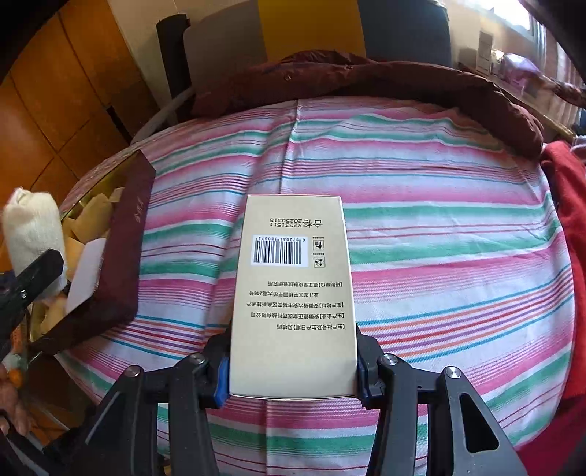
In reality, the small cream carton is 48 mm wide.
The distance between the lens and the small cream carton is 83 mm.
